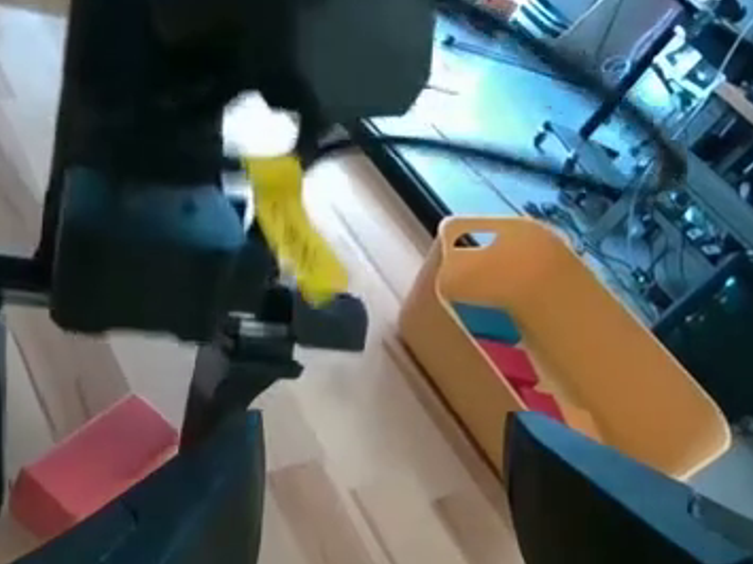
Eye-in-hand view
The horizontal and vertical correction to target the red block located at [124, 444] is four inches to the left and three inches down.
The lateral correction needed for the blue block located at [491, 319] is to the right.
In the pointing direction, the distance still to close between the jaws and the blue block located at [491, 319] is fifteen inches.
